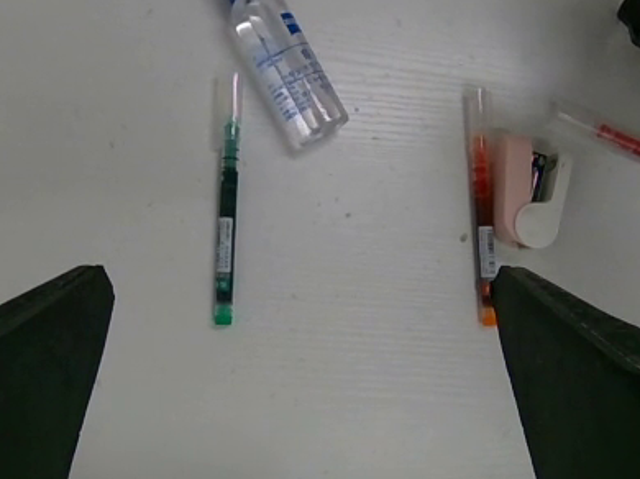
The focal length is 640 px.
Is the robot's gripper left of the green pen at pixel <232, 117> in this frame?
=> no
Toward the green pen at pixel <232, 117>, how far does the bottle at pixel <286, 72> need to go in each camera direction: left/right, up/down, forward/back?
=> 1.2 inches left, 0.9 inches down, 0.6 inches forward
